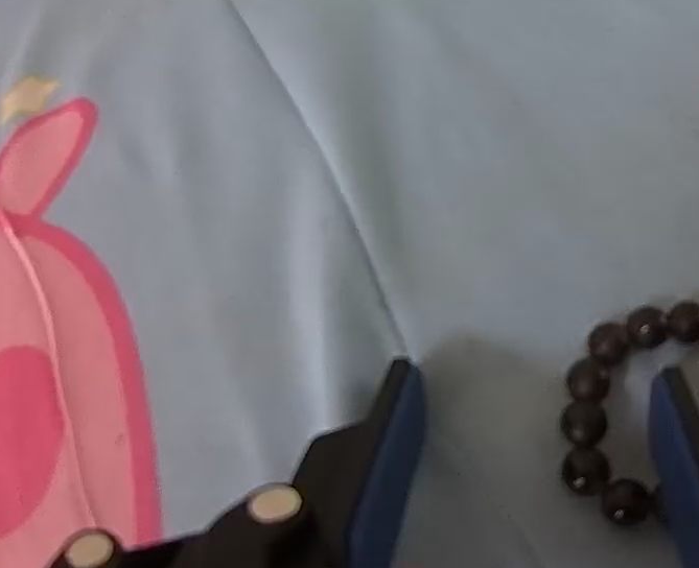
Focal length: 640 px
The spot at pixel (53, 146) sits 7.9 in from the camera.
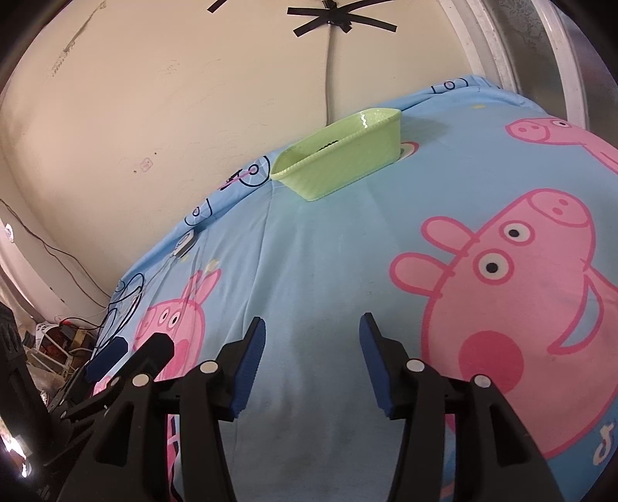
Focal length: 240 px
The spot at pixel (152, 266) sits 20.5 in from the camera.
